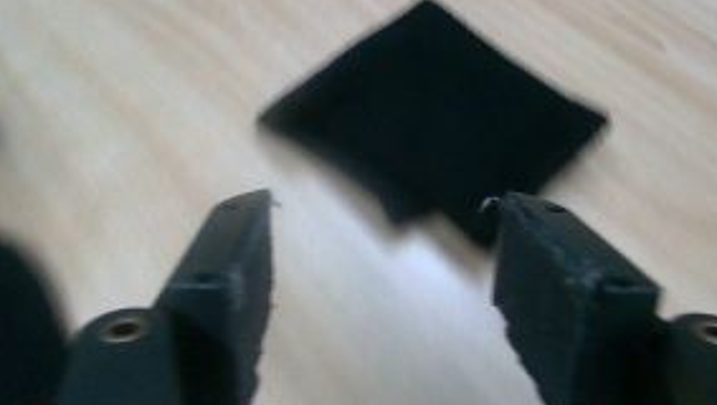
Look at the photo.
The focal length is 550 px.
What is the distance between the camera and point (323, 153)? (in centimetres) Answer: Roughly 21.5 cm.
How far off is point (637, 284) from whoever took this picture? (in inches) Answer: Roughly 2.9 in.
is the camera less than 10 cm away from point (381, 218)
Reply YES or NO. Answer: NO.
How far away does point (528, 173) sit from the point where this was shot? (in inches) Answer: Roughly 7.7 in.
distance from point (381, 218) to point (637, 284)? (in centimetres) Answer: Roughly 13.9 cm.
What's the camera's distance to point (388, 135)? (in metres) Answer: Roughly 0.202 m.
